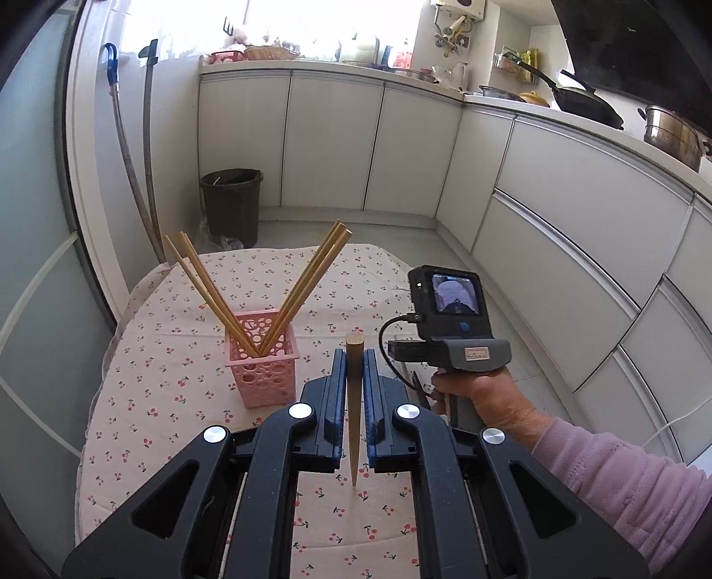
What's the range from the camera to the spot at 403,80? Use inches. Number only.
36.4
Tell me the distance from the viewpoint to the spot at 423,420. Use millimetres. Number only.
72
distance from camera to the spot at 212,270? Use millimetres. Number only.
507
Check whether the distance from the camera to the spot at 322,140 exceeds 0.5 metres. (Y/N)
Y
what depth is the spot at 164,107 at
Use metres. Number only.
0.574
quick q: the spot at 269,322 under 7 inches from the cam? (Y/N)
N
